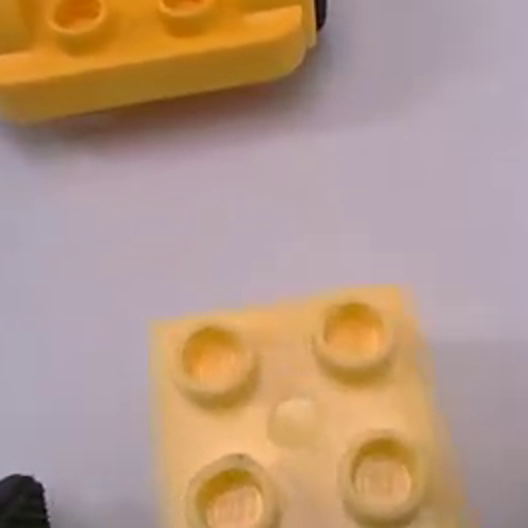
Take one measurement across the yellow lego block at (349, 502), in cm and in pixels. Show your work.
Physical size ≈ 3.2 cm
Edges: (162, 526), (459, 489)
Size in the image = √((459 - 162)² + (526 - 489)²) = 299 px
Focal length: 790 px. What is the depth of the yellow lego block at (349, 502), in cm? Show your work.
Depth = focal length · physical size / size in the image = 790 · 3.2 / 299 = 8.5 cm
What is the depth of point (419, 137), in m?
0.133
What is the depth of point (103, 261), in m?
0.122
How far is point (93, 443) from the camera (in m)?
0.108
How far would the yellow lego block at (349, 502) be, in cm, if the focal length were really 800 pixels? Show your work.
Depth = focal length · physical size / size in the image = 800 · 3.2 / 299 = 8.6 cm
